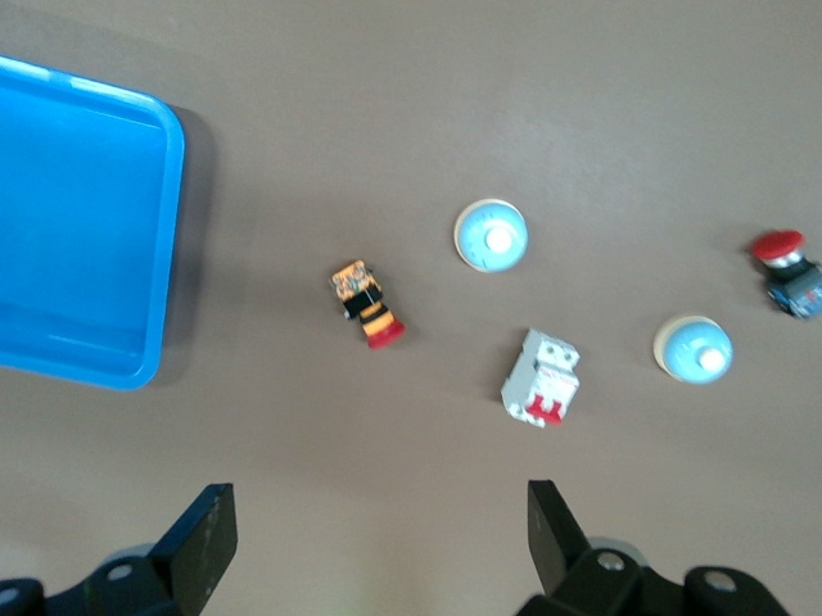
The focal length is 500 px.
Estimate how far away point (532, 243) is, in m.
0.455
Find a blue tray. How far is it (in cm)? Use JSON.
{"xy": [93, 150], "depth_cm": 42.7}
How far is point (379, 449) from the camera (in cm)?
51.0
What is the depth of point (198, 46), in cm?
40.8
